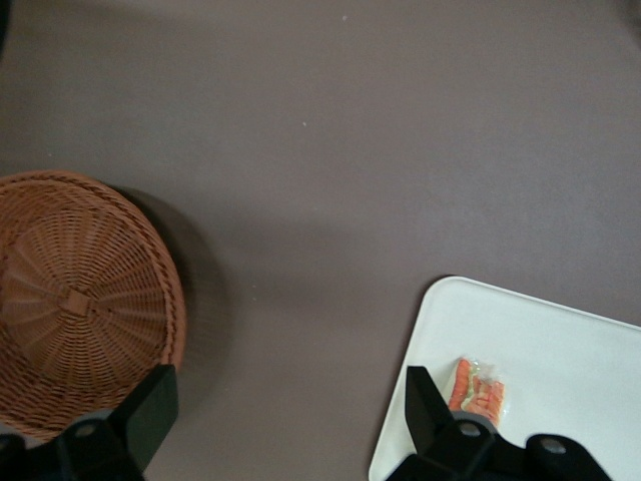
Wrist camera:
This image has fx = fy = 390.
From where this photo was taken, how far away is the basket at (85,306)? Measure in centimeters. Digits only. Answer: 43.8
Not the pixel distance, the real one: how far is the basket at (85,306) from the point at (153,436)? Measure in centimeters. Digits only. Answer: 37.9
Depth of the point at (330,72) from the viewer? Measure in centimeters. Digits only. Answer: 39.8
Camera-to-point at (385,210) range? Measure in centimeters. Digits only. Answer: 40.4
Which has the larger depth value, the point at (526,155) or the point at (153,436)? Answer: point at (526,155)
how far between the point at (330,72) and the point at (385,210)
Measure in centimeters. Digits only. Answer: 15.3
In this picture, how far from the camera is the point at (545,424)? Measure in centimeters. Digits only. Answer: 40.3
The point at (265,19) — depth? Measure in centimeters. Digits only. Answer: 40.1
